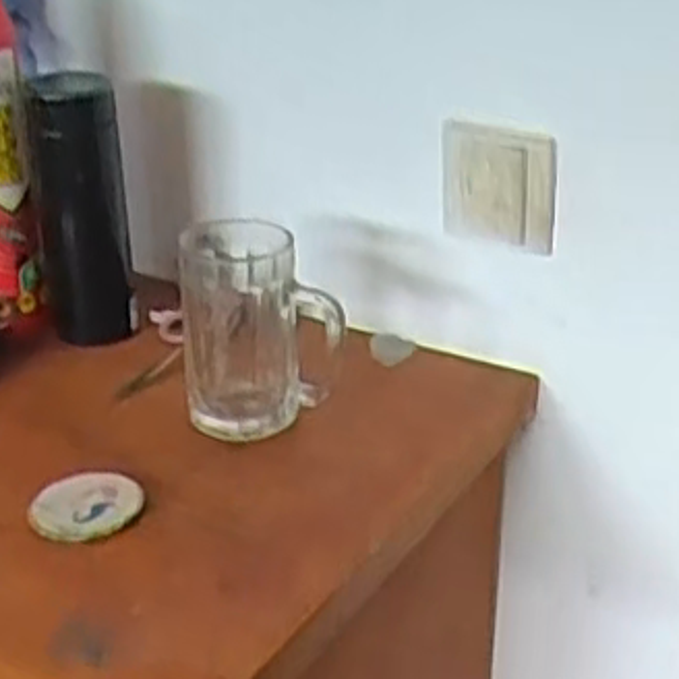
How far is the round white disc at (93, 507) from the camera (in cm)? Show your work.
Opposite edges: (27, 522), (144, 490)
Real size ≈ 7.6 cm
Size in pixels = √((144 − 27)² + (522 − 490)²) = 121 px
Focal length ≈ 1160 px
Depth = focal length × real size ÷ size in pixels = 1160 × 7.6 ÷ 121 = 72.9 cm
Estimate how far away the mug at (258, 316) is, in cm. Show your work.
Opposite edges: (256, 218), (256, 441)
Real size ≈ 15.7 cm
Size in pixels = 441 − 218 = 223 px
Depth = focal length × real size ÷ size in pixels = 1160 × 15.7 ÷ 223 = 81.7 cm
